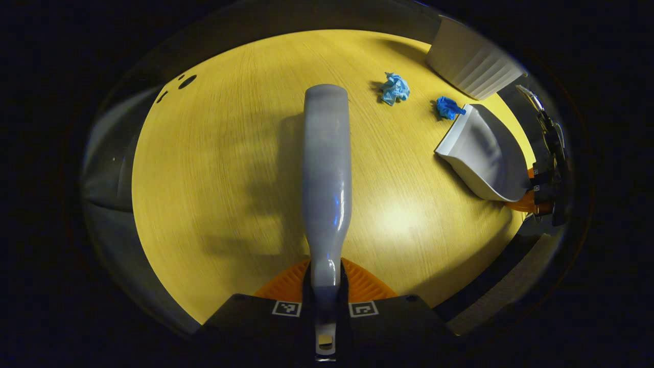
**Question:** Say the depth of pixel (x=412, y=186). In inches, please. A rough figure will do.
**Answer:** 7 in

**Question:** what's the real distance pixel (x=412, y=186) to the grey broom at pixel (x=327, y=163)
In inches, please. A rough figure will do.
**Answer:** 5 in

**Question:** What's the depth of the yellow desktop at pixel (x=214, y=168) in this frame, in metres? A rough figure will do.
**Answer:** 0.16 m

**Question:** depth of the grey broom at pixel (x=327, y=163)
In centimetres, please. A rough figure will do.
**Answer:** 10 cm

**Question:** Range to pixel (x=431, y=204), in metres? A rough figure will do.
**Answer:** 0.18 m

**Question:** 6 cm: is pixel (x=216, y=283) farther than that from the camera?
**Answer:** yes

